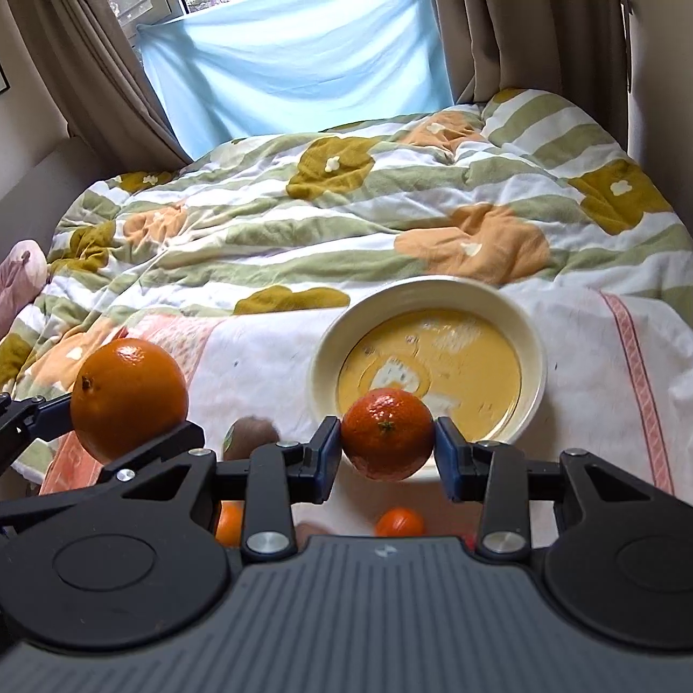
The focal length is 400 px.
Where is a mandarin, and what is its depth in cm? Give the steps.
Pixel: (387, 433)
Opposite edges: (358, 398), (418, 470)
Apparent span = √((418 − 358)² + (470 − 398)²) = 94 px
Physical span ≈ 3.2 cm
Depth = focal length × physical span ÷ apparent span = 400 × 3.2 ÷ 94 = 13.6 cm
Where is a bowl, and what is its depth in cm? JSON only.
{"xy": [531, 345], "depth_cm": 31.4}
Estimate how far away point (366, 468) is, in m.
0.131
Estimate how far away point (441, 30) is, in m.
0.943
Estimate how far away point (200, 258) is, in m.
0.890
